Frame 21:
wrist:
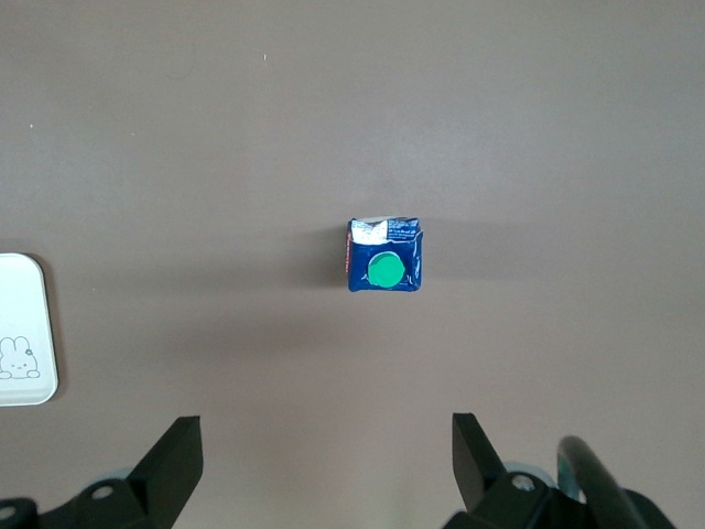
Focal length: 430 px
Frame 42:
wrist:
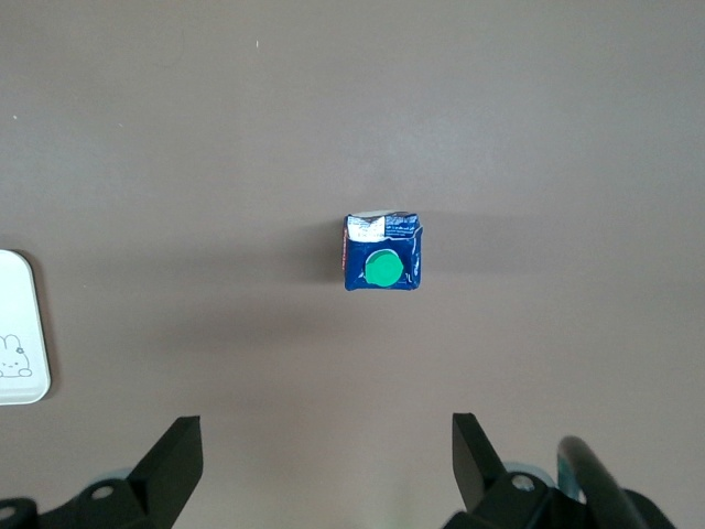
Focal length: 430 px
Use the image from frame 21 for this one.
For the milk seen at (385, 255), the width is seventy millimetres.
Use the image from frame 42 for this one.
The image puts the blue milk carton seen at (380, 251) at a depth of three hundred eighty millimetres.
